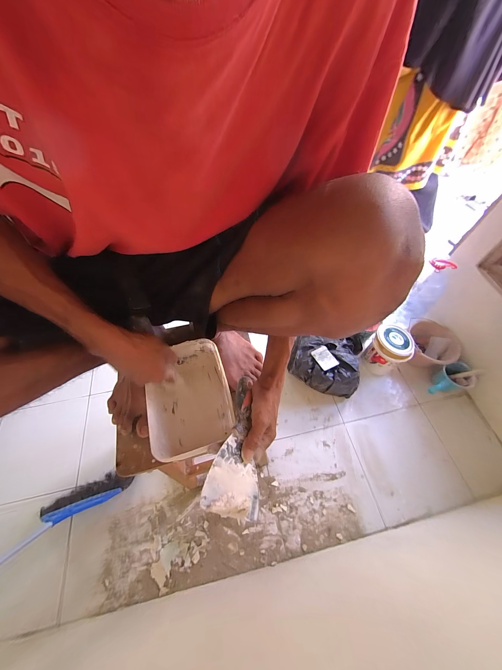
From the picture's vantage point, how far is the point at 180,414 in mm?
469

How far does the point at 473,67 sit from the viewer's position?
2.815 feet

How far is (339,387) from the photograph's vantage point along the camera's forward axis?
1.076 metres

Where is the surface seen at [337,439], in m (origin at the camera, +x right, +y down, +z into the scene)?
(0.398, 0.481, 1.099)

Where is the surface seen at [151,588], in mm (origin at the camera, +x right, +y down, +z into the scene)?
(-360, 914, 858)

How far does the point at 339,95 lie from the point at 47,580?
144.6 centimetres

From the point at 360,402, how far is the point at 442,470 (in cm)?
40.7

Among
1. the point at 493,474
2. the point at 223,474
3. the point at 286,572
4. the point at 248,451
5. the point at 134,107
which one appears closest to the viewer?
the point at 134,107

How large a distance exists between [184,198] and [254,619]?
123.5cm

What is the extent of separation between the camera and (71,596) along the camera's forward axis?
837 millimetres

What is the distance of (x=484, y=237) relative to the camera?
41.76 inches

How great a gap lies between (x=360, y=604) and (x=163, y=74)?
126.0cm

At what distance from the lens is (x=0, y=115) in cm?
14.5

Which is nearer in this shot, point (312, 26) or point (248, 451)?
point (312, 26)

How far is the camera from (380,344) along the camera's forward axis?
116.1cm

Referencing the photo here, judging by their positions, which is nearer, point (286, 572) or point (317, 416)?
point (286, 572)

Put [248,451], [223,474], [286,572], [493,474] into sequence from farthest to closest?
[493,474], [286,572], [248,451], [223,474]

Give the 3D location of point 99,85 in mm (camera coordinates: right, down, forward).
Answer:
(-80, -132, 125)

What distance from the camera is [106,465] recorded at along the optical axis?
1068 millimetres

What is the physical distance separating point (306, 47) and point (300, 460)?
3.898ft

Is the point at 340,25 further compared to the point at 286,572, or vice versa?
the point at 286,572

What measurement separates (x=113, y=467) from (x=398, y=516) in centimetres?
119.4

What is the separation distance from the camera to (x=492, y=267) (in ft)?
3.511
